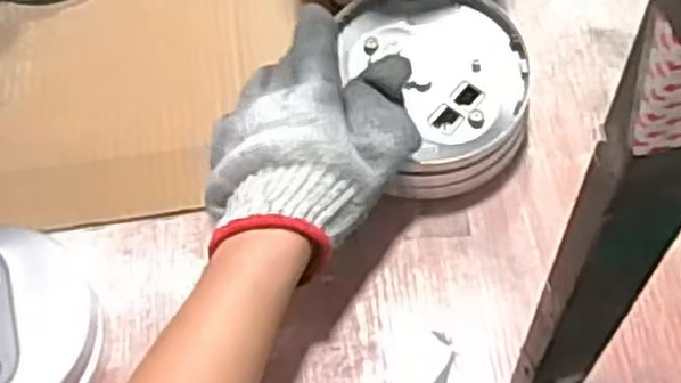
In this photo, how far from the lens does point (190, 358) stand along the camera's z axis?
40.5 cm

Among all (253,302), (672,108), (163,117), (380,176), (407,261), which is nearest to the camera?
(672,108)

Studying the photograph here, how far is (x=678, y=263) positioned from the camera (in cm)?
52.3

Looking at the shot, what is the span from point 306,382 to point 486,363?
10.6cm

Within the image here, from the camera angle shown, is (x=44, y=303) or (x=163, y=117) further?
(x=163, y=117)

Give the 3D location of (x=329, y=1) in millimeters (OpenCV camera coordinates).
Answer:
(-8, -139, 648)

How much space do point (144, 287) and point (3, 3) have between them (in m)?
0.257

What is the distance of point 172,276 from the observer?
56.2cm

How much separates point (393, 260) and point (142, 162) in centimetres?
18.4

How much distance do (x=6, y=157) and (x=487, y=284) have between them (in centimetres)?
33.1

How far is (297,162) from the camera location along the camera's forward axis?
48.2 centimetres

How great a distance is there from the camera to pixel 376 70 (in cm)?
50.9

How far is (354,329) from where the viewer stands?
529mm

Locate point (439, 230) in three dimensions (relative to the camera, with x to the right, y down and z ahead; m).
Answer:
(0.063, 0.025, 0.560)

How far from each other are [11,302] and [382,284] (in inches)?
8.52

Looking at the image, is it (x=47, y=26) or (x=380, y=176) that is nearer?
(x=380, y=176)

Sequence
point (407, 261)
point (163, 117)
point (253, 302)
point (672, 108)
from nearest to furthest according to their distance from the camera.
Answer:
point (672, 108), point (253, 302), point (407, 261), point (163, 117)

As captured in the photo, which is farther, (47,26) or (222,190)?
(47,26)

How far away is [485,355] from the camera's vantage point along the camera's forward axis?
1.698 ft

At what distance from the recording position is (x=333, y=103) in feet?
1.637

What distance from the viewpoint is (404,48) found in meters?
0.584

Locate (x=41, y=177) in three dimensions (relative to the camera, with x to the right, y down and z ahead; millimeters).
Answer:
(-197, -9, 591)

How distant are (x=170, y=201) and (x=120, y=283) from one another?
0.219 feet
